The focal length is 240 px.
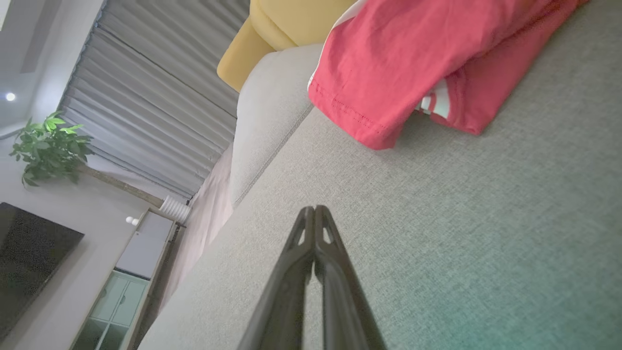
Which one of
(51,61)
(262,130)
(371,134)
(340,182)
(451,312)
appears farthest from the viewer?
(51,61)

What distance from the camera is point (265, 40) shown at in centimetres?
232.8

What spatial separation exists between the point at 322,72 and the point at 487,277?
0.695ft

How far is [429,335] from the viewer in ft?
0.389

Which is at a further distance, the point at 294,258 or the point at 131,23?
the point at 131,23

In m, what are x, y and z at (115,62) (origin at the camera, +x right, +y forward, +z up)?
(-2.447, 2.875, 1.639)

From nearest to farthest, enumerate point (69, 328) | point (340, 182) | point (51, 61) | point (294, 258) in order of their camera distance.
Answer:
point (294, 258)
point (340, 182)
point (69, 328)
point (51, 61)

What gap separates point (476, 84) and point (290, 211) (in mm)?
191

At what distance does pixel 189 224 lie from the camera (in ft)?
9.707

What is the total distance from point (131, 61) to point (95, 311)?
2886 mm

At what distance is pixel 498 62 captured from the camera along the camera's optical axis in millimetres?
141

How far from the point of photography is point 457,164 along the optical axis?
147mm

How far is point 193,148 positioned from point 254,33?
6.634 ft

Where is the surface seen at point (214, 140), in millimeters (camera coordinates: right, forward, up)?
(-1506, 3684, 828)

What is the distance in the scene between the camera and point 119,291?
6.430ft

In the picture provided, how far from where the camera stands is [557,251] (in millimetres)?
98

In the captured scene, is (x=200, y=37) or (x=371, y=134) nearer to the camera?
(x=371, y=134)

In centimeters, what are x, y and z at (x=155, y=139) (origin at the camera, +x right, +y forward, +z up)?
(-227.3, 345.0, 80.3)

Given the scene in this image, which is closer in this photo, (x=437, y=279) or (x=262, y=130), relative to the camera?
(x=437, y=279)

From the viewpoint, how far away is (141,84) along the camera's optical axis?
306.9 centimetres

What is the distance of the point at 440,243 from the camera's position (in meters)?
0.134

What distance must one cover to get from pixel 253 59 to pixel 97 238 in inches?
98.39

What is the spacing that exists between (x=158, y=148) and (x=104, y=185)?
0.864 metres
